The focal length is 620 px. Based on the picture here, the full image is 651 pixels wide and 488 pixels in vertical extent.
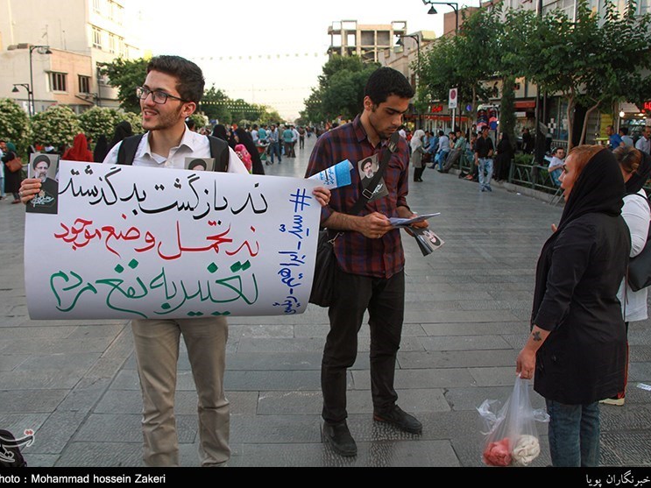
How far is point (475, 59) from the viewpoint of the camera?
2126cm

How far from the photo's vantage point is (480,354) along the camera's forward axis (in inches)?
184

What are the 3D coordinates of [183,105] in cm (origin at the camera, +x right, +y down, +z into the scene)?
(-62, -60, 271)

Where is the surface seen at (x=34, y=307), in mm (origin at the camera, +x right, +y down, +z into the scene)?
(-1169, 257, 2521)

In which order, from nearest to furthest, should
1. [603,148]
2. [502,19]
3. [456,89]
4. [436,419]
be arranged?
[603,148] < [436,419] < [456,89] < [502,19]

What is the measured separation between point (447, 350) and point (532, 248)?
4.52 m

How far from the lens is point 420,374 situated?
14.1 ft

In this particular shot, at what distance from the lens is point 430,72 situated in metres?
24.4

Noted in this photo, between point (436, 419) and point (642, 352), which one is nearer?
point (436, 419)

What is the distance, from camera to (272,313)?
9.13 feet

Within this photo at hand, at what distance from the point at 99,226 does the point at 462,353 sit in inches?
120

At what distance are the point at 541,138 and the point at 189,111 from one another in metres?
20.1

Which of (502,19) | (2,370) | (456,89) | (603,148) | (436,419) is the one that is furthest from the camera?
(502,19)

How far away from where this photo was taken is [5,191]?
1457 cm

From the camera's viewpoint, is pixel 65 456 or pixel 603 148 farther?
pixel 65 456

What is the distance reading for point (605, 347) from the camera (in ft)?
8.35

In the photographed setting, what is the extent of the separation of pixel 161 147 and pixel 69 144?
2006 centimetres

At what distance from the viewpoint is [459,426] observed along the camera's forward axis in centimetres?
355

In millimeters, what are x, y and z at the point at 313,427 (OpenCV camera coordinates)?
(-69, 1043, 3531)

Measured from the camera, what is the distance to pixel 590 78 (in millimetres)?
14247

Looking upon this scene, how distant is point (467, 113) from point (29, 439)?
87.4 ft

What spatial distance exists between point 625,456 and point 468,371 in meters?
1.28

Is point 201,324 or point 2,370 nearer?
point 201,324
